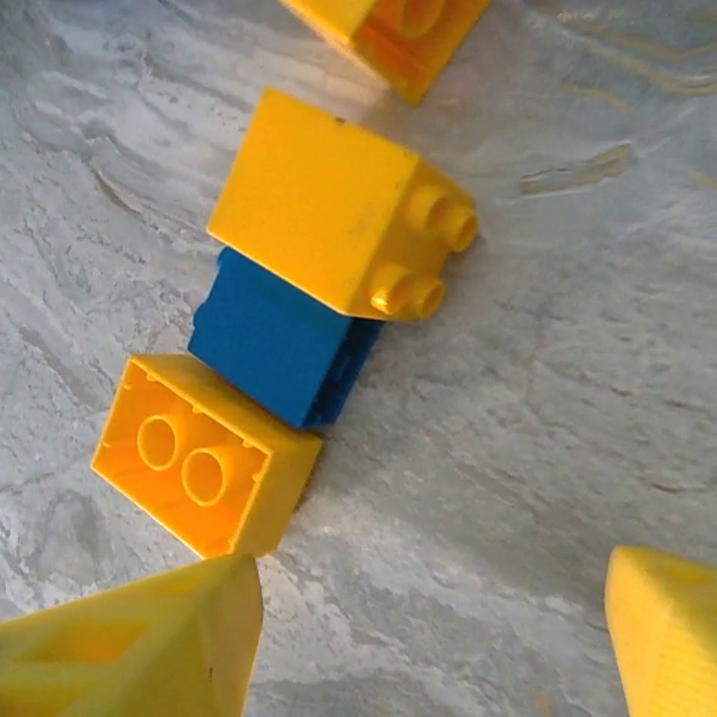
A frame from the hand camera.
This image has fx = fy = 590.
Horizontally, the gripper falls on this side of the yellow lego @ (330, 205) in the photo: right
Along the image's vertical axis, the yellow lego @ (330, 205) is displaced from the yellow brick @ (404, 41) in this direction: down.
